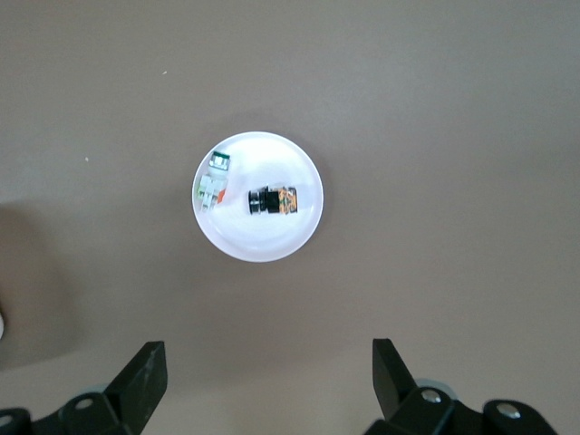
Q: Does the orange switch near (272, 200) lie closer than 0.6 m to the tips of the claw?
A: Yes.
